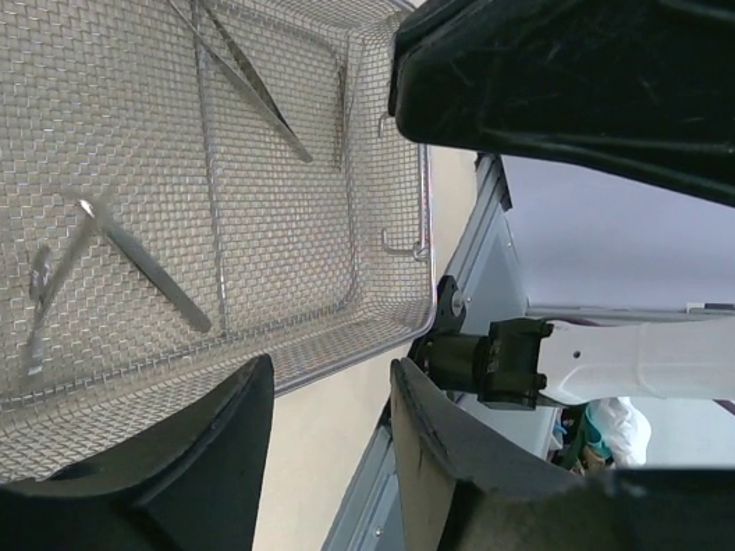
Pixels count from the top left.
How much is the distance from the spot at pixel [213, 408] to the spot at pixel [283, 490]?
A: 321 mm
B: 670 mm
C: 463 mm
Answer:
A: 321 mm
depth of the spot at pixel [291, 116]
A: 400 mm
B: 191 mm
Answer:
A: 400 mm
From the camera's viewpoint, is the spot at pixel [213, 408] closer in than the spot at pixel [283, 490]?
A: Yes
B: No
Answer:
A: Yes
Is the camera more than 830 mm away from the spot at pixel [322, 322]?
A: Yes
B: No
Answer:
B: No
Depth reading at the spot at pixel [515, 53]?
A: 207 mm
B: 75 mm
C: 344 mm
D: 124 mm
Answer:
B: 75 mm
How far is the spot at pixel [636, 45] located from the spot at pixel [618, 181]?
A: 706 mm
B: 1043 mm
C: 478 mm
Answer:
A: 706 mm
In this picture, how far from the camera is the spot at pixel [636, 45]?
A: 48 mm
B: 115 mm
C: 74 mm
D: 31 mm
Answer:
C: 74 mm
